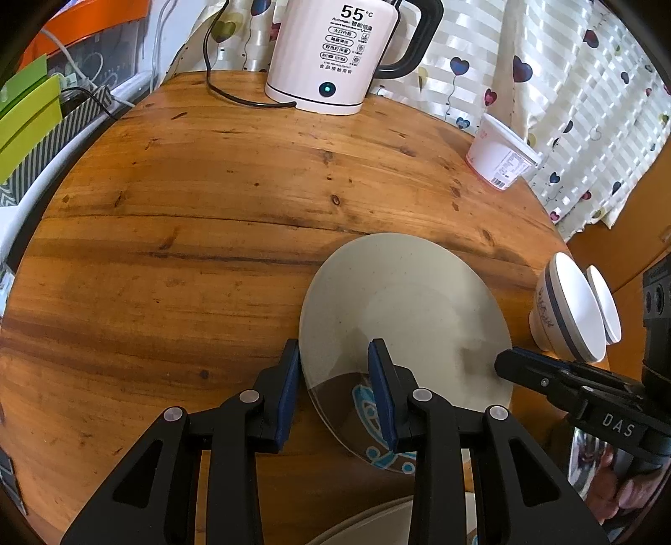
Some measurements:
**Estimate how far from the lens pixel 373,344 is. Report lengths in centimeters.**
11.5

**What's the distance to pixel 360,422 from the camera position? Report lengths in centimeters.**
10.5

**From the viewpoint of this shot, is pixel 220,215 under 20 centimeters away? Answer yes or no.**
Yes.

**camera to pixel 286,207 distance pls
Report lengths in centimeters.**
18.0

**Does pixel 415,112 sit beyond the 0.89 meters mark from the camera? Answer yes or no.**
No.

